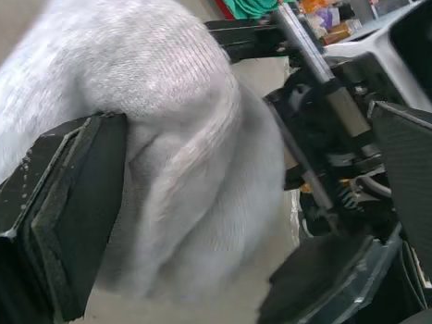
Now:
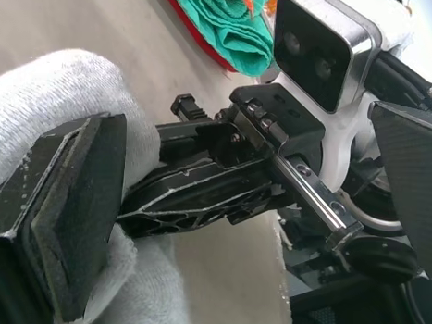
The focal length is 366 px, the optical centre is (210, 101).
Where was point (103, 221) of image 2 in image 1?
on the gripper
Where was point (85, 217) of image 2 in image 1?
on the gripper
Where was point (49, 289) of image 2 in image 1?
on the gripper
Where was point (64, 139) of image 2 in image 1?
on the gripper
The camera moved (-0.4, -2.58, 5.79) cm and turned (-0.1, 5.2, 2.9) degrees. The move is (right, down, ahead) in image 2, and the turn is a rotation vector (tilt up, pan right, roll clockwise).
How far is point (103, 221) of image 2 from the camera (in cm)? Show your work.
Same point in image 1: it moves with the camera, so can't triangulate
Depth by eye ≈ 8.0 cm
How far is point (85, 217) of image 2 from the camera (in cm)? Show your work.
Same point in image 1: it moves with the camera, so can't triangulate
Depth by eye ≈ 7.0 cm
